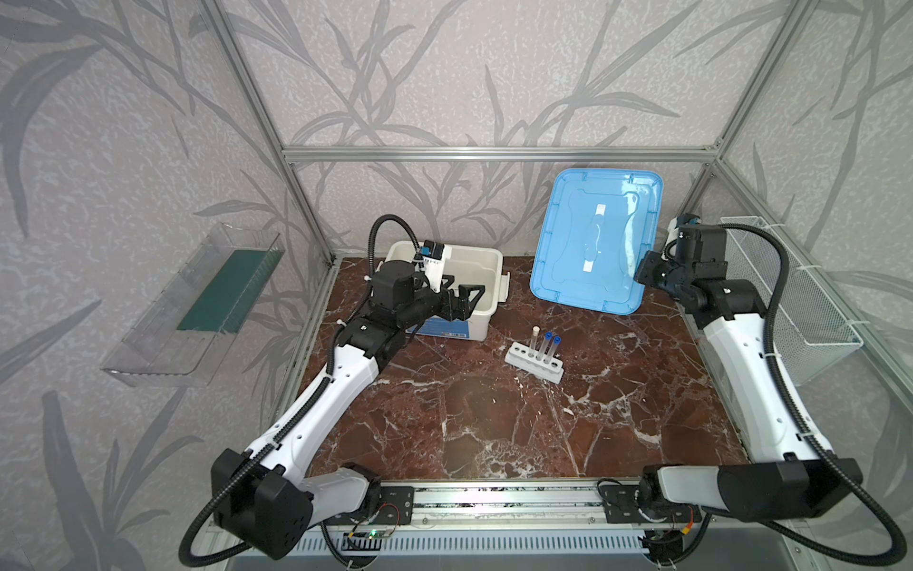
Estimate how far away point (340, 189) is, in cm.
108.1
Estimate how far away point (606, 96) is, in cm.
88.2
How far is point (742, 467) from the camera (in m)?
0.43
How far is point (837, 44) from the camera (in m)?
0.67
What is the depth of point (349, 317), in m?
0.58
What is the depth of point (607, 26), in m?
0.77
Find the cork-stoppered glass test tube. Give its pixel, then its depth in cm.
(537, 330), 86.4 cm
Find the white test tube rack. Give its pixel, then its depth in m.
(549, 368), 0.922 m
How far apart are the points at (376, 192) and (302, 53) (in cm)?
39.0
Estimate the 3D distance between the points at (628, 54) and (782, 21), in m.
0.31
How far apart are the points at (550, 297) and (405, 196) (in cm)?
57.9
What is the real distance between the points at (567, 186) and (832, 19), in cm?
57.6
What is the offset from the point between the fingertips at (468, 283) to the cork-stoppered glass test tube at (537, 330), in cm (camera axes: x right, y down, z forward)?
16.6, 11.4, 12.0
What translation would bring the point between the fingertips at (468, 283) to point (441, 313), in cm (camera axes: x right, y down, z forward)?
-4.8, 5.7, -7.4
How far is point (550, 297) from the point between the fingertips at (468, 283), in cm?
21.0
